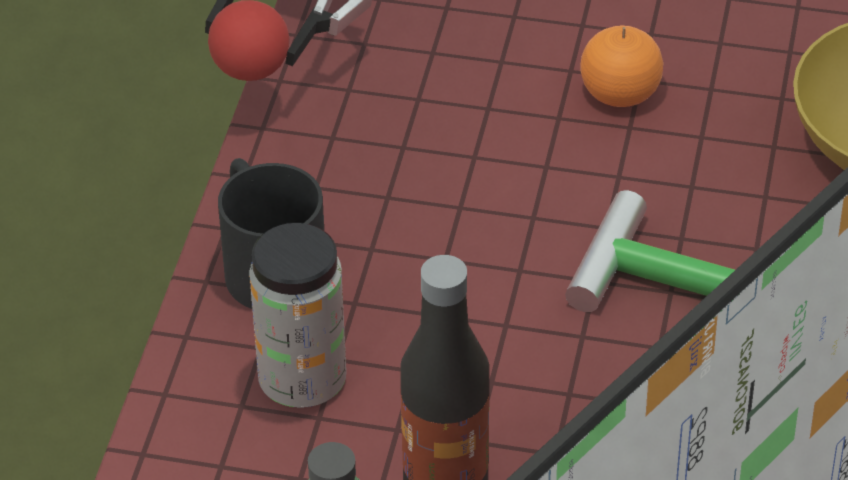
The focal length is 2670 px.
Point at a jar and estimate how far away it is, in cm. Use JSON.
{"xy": [298, 315], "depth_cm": 187.0}
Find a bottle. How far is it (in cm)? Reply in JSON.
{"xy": [444, 383], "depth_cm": 176.2}
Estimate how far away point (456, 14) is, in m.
2.253
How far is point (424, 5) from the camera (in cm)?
226.2
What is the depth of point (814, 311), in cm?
151.7
